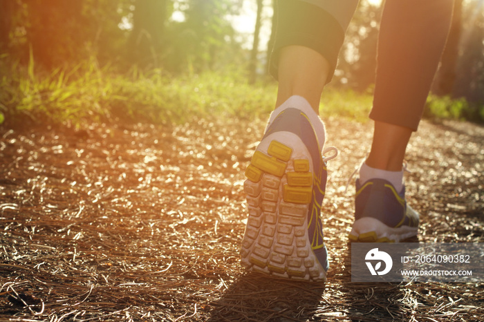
(1) Does the second running shoe seen at x=382, y=213 or the running shoe seen at x=286, y=202 sit farther from the camera?
Solution: second running shoe
(2) Measure the width of the second running shoe seen at x=382, y=213 from the image. In centimetres, please. Just the number.
Solution: 10.7
(3) Before I pick it up, is the running shoe seen at x=286, y=202 wider than 6 centimeters? Return a boolean.
Solution: True
